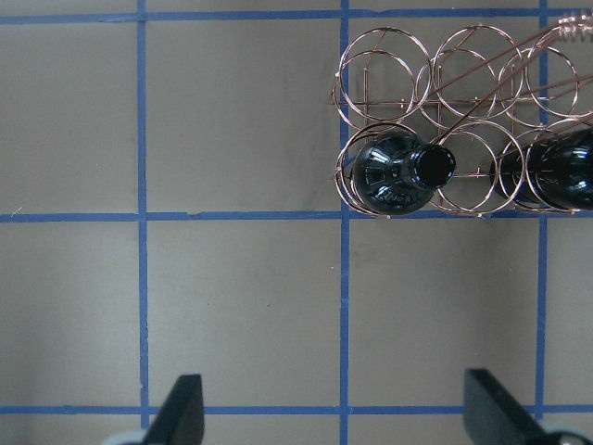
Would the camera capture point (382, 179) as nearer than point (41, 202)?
Yes

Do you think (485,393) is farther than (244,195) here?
No

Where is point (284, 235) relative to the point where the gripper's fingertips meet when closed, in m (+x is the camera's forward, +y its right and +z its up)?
(0.357, -0.032, 0.042)

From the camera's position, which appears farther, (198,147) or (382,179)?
(198,147)

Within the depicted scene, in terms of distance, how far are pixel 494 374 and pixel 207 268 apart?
0.37m

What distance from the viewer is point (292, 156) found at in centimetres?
51.3

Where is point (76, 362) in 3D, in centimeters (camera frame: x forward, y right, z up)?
(52.5, -27.8, -17.6)

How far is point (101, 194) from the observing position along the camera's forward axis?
1.698 ft

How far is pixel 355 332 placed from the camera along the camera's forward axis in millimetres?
520

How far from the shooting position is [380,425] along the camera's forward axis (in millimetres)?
523

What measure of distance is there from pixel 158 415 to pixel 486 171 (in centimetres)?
48.2

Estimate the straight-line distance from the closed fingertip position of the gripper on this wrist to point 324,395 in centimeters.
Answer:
39.5

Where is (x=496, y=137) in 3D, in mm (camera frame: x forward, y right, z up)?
(508, 231, 97)

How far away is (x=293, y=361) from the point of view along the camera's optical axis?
1.712ft

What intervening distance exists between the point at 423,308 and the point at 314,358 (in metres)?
0.15

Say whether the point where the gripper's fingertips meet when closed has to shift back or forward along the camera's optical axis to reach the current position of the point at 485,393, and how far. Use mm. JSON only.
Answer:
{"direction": "back", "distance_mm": 30}

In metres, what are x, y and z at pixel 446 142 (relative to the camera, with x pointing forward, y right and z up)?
(0.509, 0.171, 0.092)

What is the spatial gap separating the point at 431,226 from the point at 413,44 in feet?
0.71

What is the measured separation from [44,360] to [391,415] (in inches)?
17.04

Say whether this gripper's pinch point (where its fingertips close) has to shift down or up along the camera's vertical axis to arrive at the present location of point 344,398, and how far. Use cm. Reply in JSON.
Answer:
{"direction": "down", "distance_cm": 15.8}

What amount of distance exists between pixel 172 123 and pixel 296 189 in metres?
0.17

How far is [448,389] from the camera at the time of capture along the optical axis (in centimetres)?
52.1

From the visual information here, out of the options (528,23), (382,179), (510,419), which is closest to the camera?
(510,419)

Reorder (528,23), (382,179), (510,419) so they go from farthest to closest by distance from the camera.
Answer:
(528,23)
(382,179)
(510,419)

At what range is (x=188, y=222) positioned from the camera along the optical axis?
0.52 metres

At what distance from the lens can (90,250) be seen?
52.0 centimetres

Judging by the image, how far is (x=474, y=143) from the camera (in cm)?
50.8
